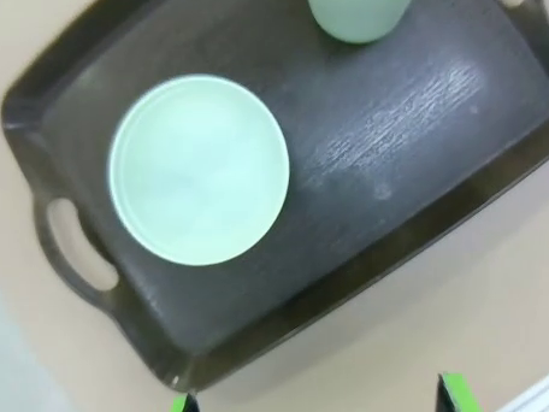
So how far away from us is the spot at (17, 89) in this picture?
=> It's 31.2 cm away.
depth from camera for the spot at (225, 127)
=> Roughly 29.7 cm.
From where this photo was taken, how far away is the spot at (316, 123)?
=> I'd estimate 30.0 cm.
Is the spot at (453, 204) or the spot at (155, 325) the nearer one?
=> I'd say the spot at (453, 204).
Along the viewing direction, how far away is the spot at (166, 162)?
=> That's 29.6 cm.
